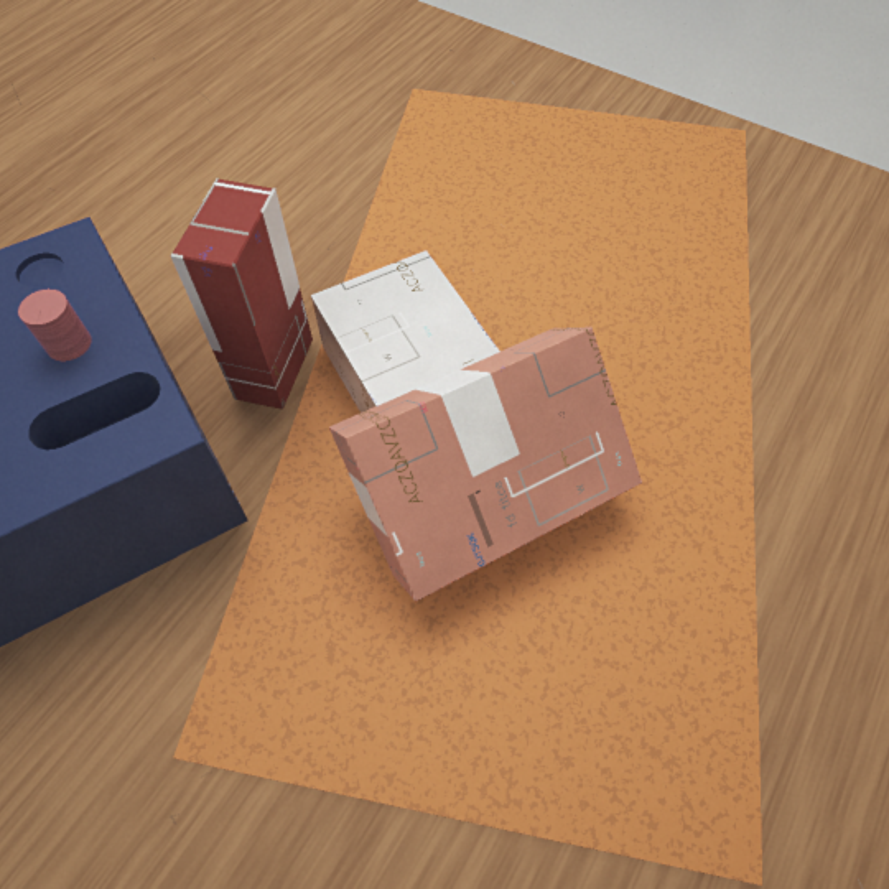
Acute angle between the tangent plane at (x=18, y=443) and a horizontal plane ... 0°
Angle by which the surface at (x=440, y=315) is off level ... 0°
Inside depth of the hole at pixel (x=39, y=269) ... 4 millimetres
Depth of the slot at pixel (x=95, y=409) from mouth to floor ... 26 millimetres
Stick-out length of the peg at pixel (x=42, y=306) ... 25 millimetres
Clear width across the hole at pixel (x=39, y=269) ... 22 millimetres
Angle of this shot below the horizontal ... 60°
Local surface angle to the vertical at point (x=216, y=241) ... 90°
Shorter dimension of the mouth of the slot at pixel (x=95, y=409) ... 22 millimetres
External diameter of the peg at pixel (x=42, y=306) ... 20 millimetres
